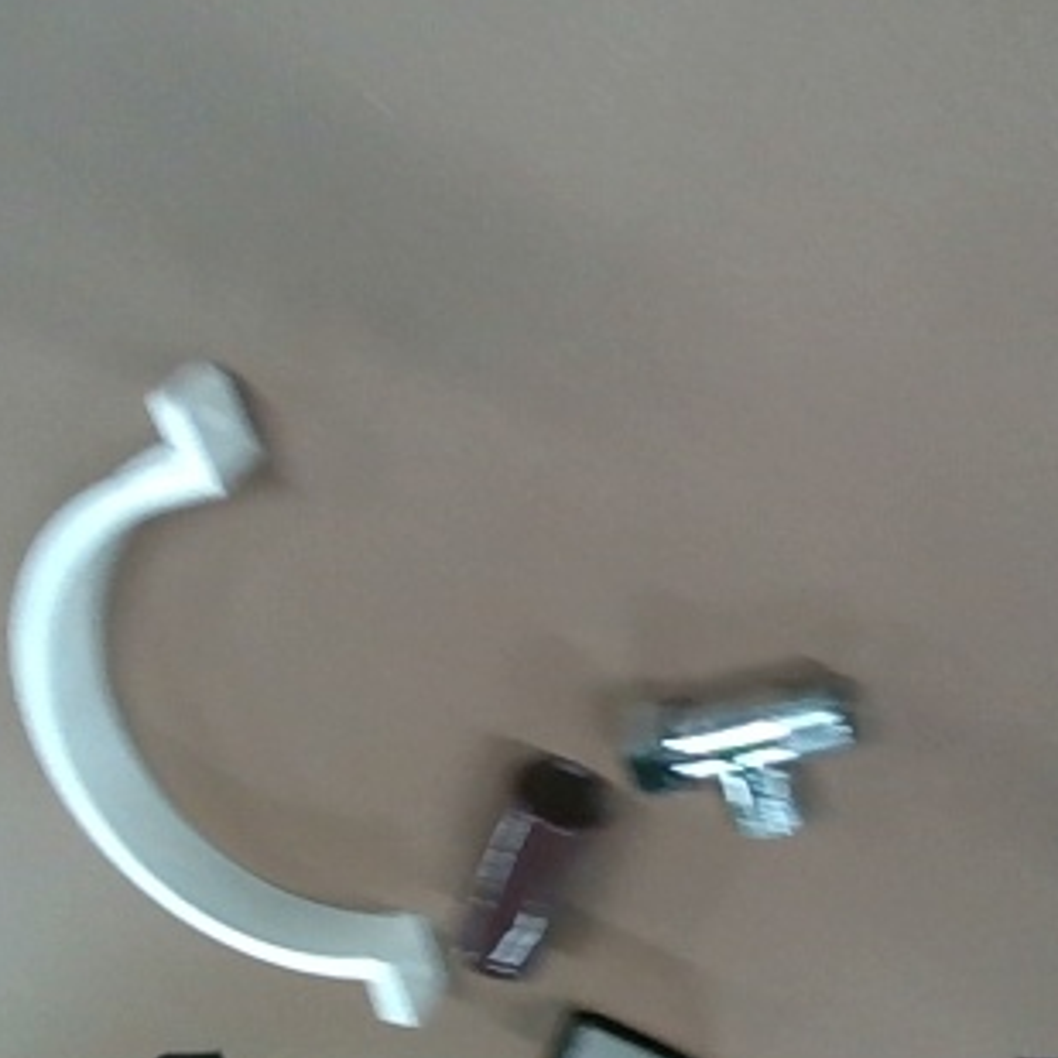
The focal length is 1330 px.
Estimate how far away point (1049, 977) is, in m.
0.374
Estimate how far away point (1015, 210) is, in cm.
29.3
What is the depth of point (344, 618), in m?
0.377
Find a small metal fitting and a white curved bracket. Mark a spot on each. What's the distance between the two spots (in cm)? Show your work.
Small metal fitting: at (734, 734), depth: about 34.5 cm
White curved bracket: at (207, 446), depth: about 34.3 cm
Offset in the image plane: about 15.6 cm
Depth offset = 34.5 - 34.3 = 0.2 cm
Straight-line distance = sqrt(offset in the image plane^2 + depth offset^2) = sqrt(15.6^2 + 0.2^2) = 15.6 cm
